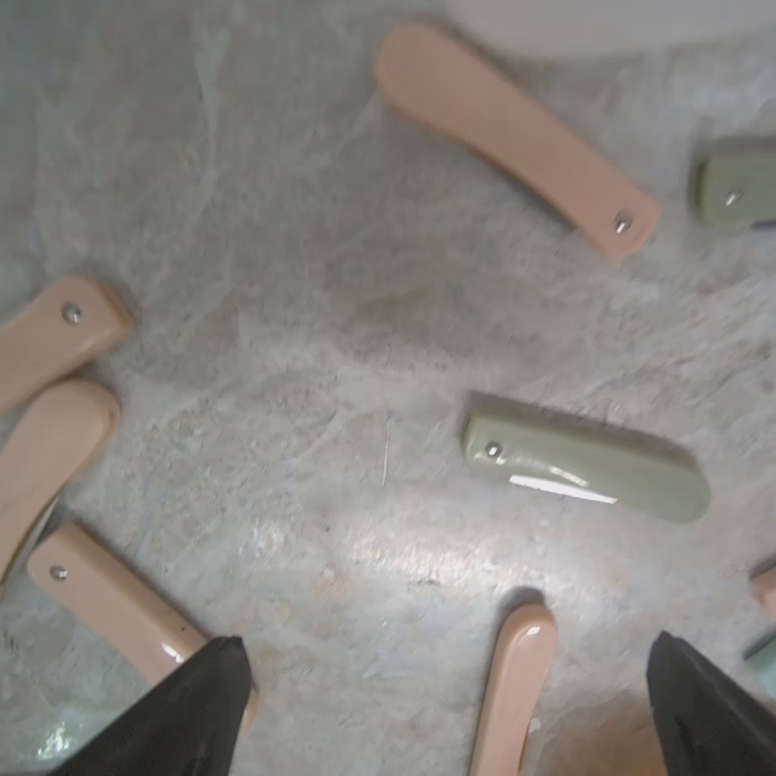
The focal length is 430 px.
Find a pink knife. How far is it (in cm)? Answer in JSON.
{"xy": [517, 678], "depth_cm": 17.3}
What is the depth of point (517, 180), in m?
0.142
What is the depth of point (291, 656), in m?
0.172
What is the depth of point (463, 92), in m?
0.127
